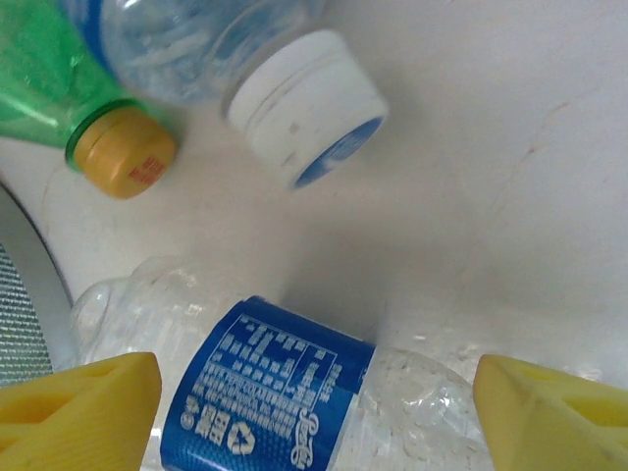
In the camera's view, would moving the gripper a little to the right bring it sideways nearer to the yellow-capped bottle near (59,69)?
1) no
2) yes
Answer:
1
In a horizontally flipped copy of this photo, which side would the yellow-capped bottle near (59,69) be on compared with the white cap near (304,103), left or right?
1) right
2) left
Answer:
1
